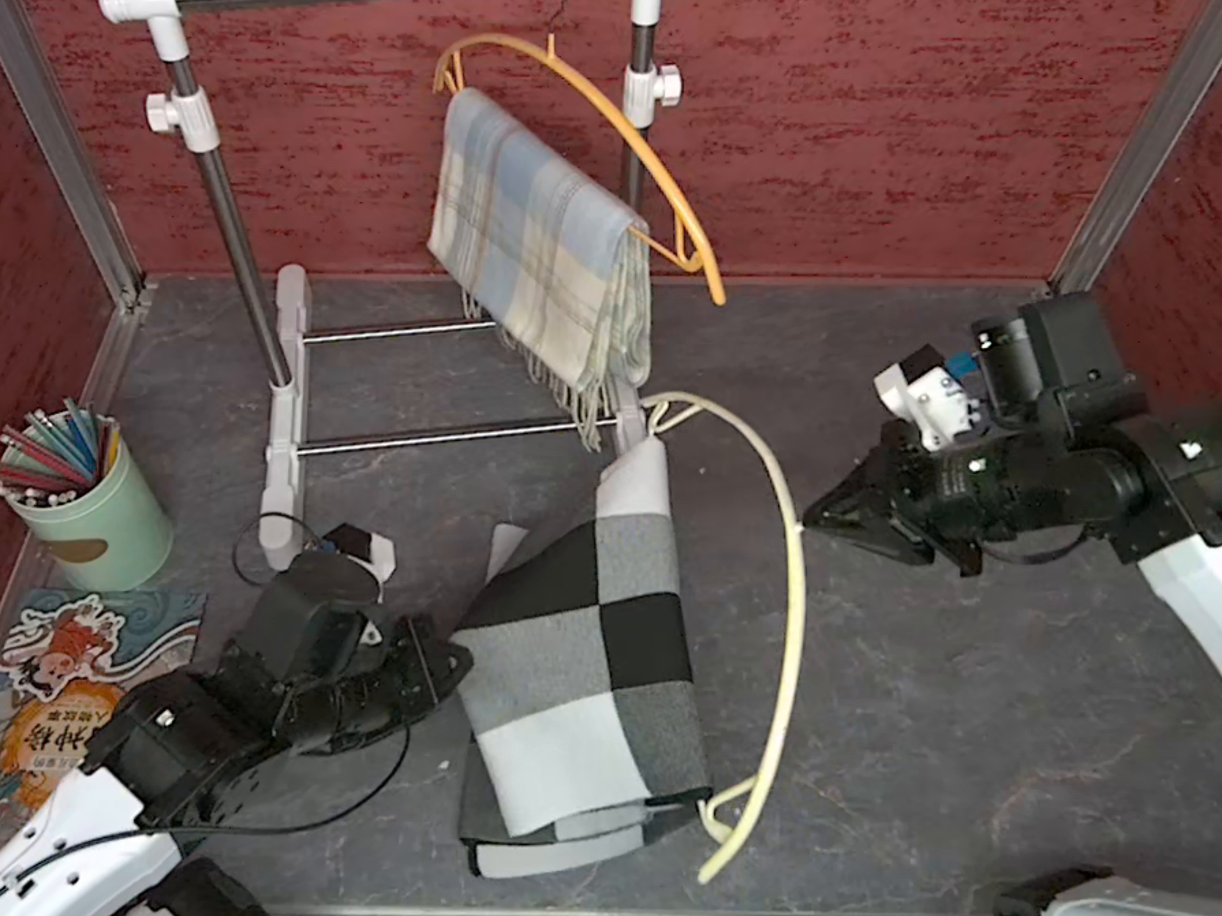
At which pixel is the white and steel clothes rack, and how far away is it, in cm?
(273, 310), 115.5 cm
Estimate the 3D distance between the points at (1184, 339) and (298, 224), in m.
1.008
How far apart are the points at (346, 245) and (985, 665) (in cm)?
85.0
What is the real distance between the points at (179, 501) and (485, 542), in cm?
32.6
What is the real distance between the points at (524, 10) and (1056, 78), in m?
0.566
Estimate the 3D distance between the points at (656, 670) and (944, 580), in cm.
39.9
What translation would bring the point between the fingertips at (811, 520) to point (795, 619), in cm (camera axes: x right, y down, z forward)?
-1.8, 6.2, -2.8
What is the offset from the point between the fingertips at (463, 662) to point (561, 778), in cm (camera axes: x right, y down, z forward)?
7.5, 7.8, -2.6
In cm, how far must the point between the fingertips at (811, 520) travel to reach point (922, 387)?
11.9
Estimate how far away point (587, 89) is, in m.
0.769
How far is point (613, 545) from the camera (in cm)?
79.1
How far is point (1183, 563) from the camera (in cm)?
45.8
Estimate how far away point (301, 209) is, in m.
1.188
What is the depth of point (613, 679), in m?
0.727
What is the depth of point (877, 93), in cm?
106.0
